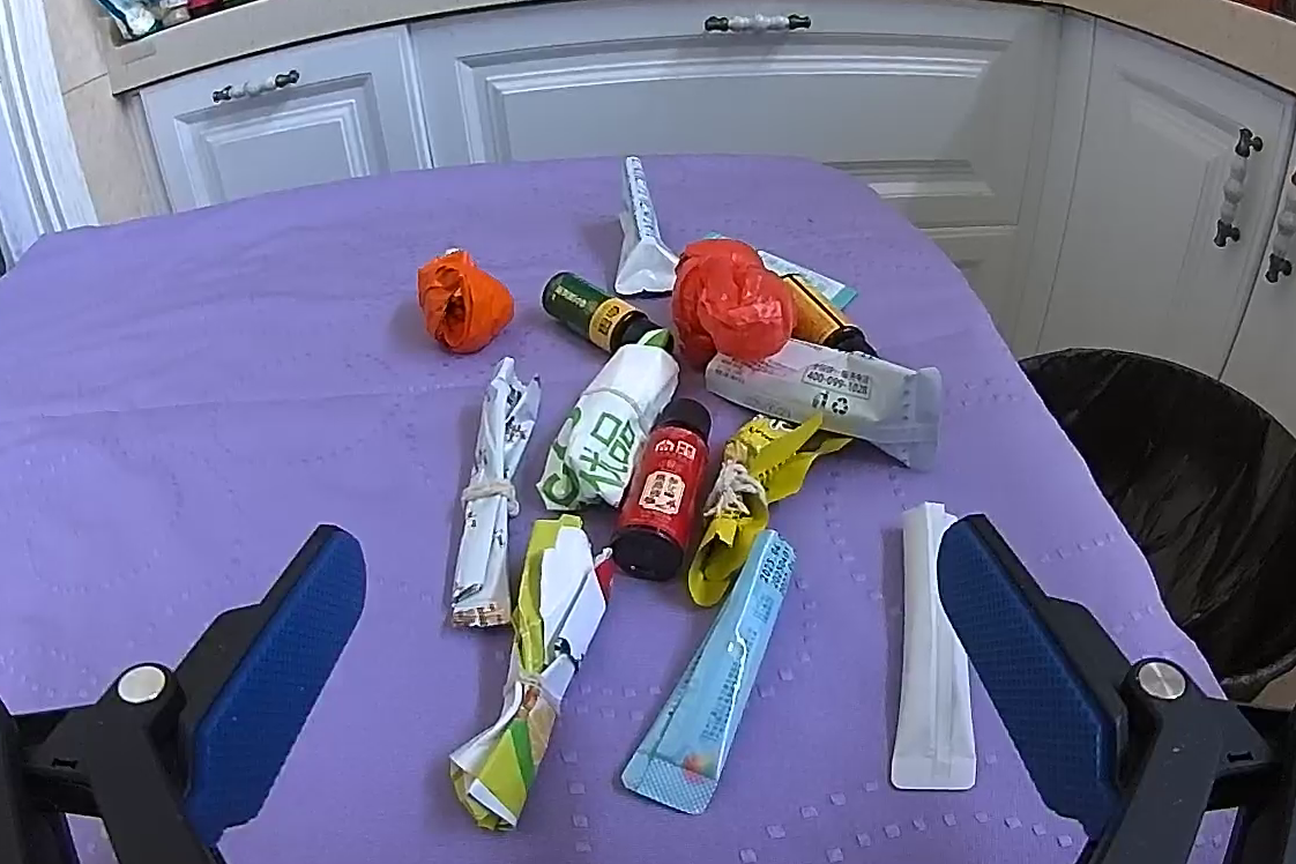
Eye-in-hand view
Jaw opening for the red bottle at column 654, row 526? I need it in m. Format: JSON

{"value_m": 0.022}

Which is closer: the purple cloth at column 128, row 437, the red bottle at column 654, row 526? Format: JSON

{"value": "red bottle"}

